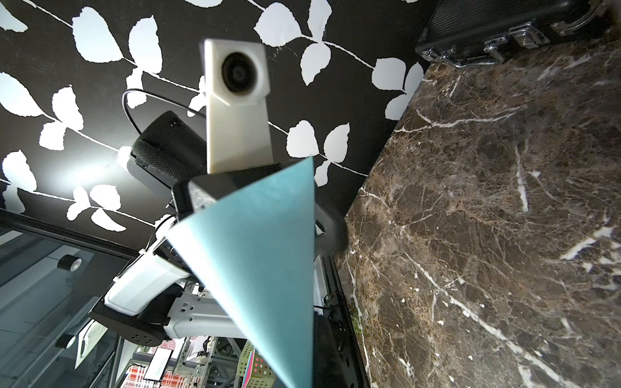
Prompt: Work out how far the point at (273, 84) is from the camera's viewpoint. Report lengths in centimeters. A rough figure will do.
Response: 54

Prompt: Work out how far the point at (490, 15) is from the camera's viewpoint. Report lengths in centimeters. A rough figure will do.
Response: 30

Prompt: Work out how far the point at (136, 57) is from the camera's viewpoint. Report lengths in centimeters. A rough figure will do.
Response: 50

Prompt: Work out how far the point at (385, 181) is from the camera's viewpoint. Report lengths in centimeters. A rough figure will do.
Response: 51

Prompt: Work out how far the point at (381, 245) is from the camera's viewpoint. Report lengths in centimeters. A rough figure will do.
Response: 44

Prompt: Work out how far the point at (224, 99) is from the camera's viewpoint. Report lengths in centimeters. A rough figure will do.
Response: 12

